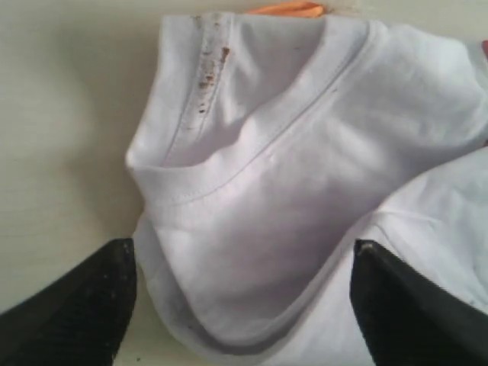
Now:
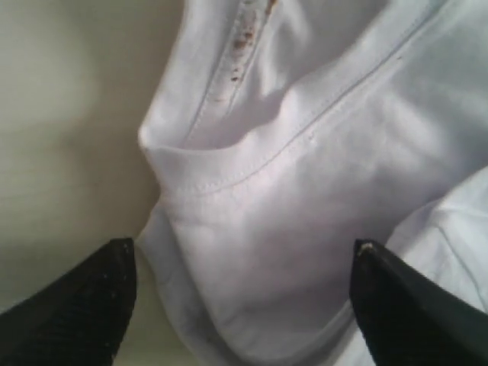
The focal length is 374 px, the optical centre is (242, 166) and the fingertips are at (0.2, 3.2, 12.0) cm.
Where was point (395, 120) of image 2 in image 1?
[339, 140]
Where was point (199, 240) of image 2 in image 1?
[177, 242]
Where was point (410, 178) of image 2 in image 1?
[356, 187]
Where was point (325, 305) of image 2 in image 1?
[285, 295]
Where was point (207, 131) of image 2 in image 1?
[181, 153]
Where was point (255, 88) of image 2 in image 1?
[219, 117]
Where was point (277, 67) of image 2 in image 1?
[236, 101]
